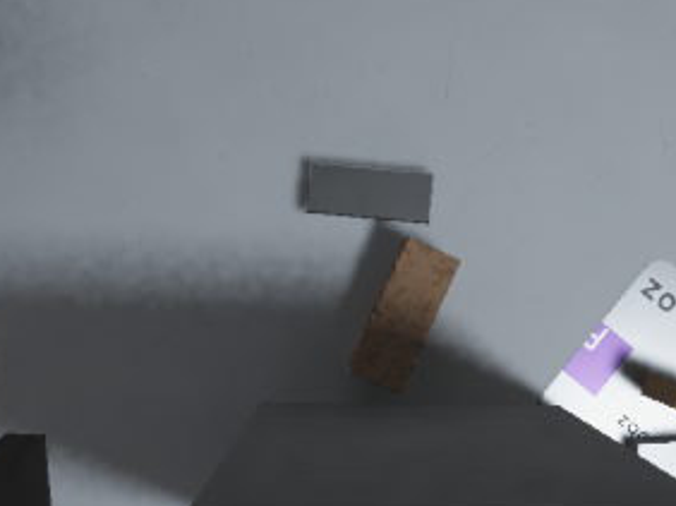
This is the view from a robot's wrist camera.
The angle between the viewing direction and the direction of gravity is 1 deg.
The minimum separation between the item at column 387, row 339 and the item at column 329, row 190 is 9 mm.
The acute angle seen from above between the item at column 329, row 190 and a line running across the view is 5 deg.
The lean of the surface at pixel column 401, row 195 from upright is 90 deg.
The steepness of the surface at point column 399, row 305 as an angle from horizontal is 0 deg.
